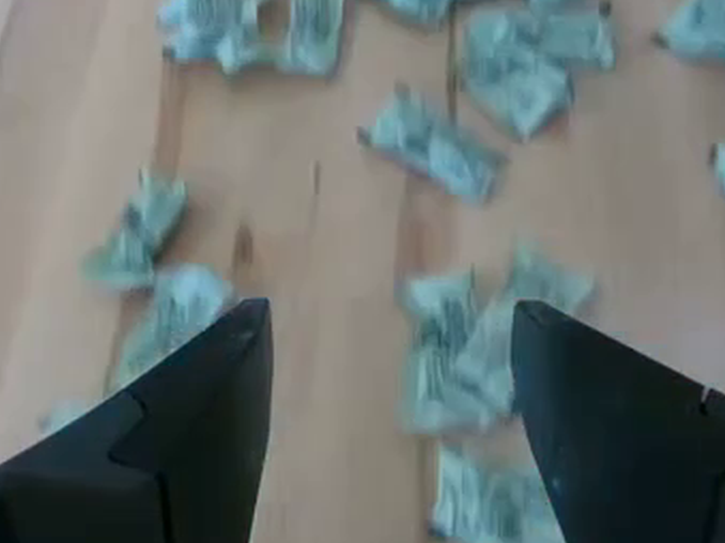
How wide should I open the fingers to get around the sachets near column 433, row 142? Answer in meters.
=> 0.024 meters
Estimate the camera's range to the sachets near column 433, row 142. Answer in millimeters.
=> 269 millimeters
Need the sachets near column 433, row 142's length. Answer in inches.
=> 2.1 inches
